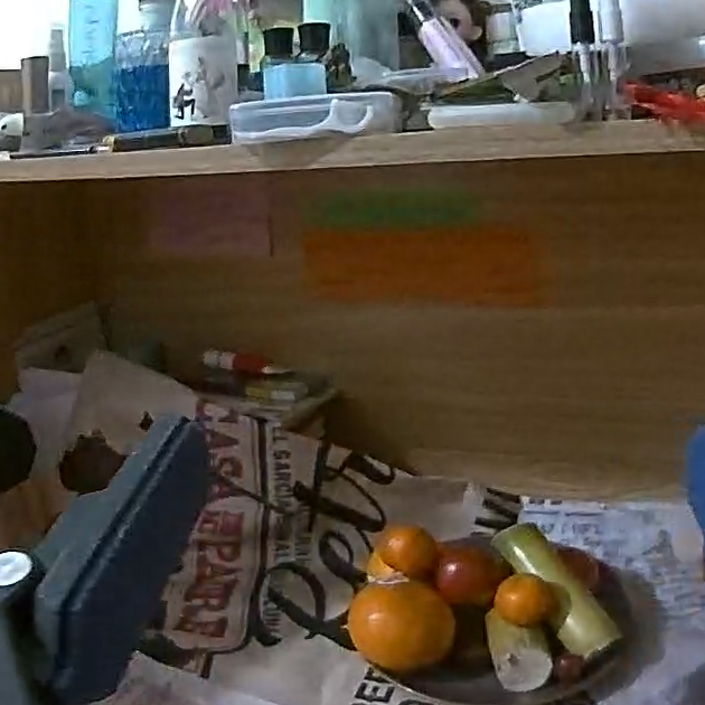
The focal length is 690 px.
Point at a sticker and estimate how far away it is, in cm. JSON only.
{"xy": [466, 262], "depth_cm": 55.8}
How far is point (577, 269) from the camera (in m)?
0.532
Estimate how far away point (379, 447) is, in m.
0.611
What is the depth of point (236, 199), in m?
0.609
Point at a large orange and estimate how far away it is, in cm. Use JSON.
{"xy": [397, 626], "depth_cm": 36.7}
